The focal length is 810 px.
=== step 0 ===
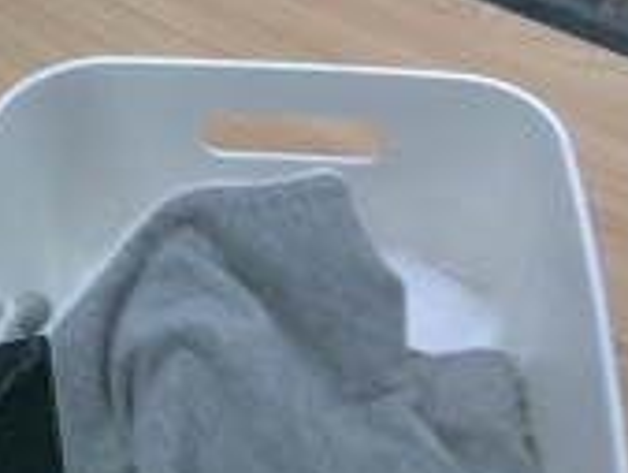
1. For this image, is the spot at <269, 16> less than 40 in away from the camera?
yes
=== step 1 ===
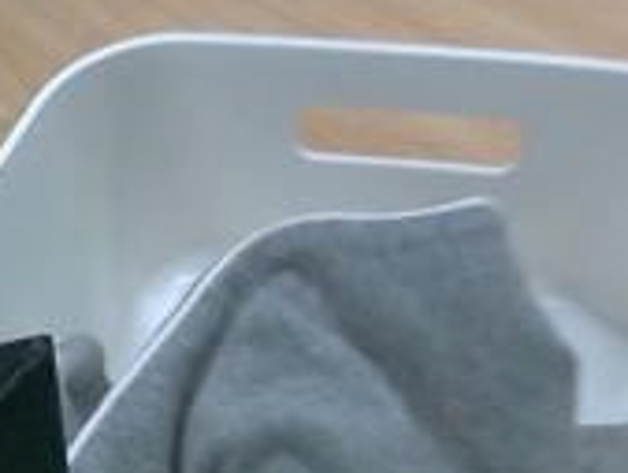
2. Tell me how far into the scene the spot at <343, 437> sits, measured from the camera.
6.0 in
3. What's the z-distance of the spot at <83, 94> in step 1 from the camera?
9.4 in
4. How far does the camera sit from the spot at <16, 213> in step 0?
12.0 in
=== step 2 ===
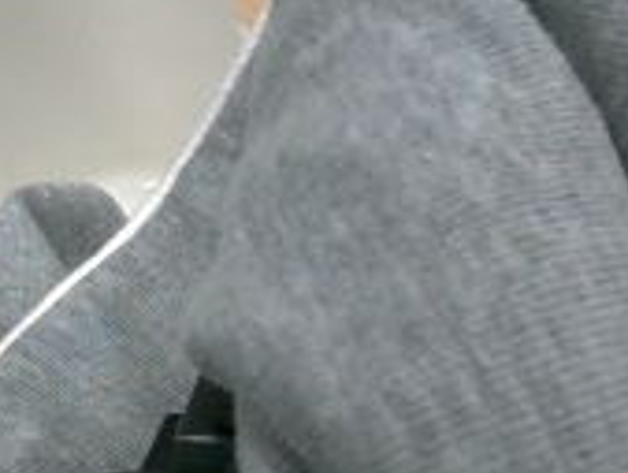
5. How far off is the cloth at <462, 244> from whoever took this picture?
2.5 in
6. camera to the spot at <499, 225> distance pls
2.4 in
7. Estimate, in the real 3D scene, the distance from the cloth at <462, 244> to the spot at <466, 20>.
0.8 in
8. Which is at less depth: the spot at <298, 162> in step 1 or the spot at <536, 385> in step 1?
the spot at <536, 385> in step 1
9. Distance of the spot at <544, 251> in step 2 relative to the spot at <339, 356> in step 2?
0.7 in
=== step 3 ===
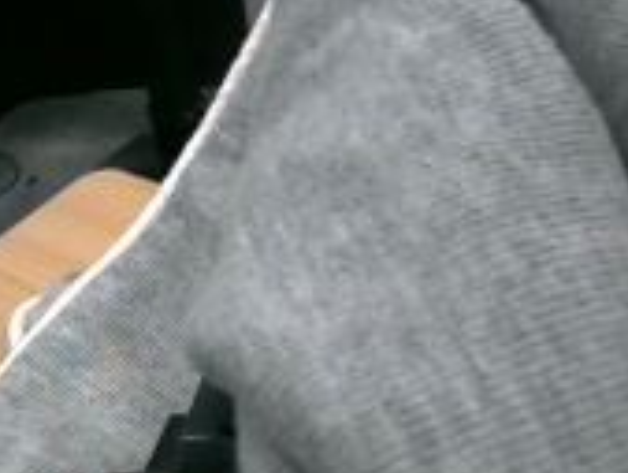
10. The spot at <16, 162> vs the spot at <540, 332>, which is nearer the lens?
the spot at <540, 332>
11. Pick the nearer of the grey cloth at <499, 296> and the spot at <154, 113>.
the grey cloth at <499, 296>
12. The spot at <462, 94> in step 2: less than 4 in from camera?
yes
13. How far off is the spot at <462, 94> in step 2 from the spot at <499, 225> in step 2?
0.5 in
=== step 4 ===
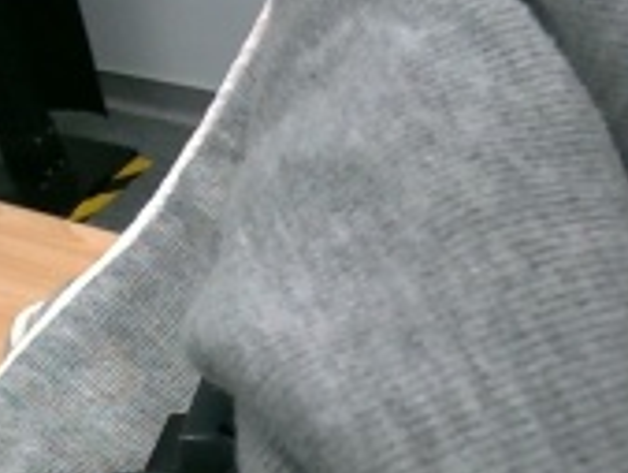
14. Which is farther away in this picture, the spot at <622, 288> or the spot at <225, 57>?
the spot at <225, 57>
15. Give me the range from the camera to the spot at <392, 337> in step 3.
2.4 in
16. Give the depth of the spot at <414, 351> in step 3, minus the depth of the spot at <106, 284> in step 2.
-2.3 in
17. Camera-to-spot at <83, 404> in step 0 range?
9.1 in
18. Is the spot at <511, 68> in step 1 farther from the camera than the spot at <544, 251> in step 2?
yes
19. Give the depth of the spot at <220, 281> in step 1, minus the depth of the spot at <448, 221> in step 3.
4.8 in
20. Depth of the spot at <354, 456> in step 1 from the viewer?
5.9 in
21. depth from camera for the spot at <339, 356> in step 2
2.5 in
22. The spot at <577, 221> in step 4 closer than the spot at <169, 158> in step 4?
yes
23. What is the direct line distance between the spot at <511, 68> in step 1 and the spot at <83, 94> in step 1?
4.8 in
